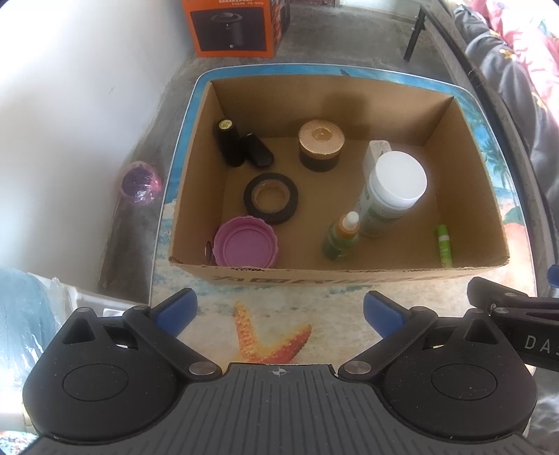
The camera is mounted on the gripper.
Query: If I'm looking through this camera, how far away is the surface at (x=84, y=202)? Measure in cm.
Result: I'd say 65.3 centimetres.
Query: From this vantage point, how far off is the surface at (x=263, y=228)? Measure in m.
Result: 0.296 metres, roughly.
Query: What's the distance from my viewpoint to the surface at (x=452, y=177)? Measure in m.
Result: 0.269 metres, roughly.
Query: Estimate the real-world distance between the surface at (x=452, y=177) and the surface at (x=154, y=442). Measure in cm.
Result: That's roughly 34.8 centimetres.
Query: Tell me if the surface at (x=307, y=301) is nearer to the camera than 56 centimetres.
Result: Yes
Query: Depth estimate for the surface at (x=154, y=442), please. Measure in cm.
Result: 3.5 centimetres or so.
